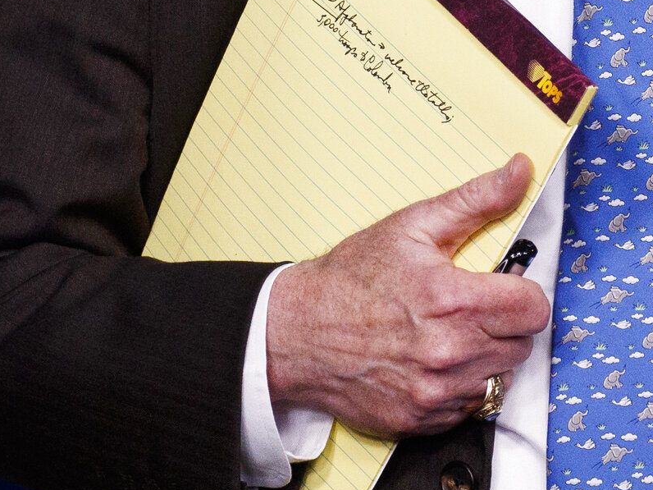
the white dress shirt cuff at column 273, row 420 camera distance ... 562 millimetres.
